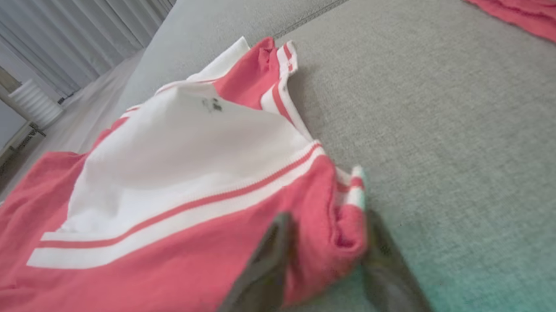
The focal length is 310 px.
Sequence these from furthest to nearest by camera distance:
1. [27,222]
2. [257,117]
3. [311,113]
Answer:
[27,222] > [311,113] > [257,117]

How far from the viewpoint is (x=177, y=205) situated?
134mm

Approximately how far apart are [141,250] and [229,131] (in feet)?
0.20

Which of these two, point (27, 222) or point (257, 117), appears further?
point (27, 222)

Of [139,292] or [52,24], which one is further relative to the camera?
[52,24]

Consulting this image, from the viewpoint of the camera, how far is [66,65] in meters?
3.50

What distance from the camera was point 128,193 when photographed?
16.7cm

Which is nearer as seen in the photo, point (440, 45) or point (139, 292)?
point (139, 292)

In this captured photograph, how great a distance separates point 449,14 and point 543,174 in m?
0.13

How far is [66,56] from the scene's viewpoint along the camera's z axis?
3456 mm

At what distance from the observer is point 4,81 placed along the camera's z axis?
289.2cm

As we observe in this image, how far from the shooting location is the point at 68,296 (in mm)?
130

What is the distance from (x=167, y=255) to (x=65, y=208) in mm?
143

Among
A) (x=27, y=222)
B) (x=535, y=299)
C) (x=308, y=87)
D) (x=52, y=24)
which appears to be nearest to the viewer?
(x=535, y=299)

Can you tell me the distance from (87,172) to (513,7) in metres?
0.24

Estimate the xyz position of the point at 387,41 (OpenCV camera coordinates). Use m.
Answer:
(0.066, -0.070, 0.187)

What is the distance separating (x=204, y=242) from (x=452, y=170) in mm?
94

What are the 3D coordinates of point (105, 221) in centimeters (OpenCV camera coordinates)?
(-8.8, 3.4, 16.6)

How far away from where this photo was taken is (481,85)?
12.3cm

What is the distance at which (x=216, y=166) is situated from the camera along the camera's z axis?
14.6 centimetres

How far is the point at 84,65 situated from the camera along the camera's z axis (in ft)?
11.52

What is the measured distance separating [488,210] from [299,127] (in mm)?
88

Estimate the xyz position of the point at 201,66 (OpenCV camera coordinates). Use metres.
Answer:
(-0.116, -0.135, 0.512)
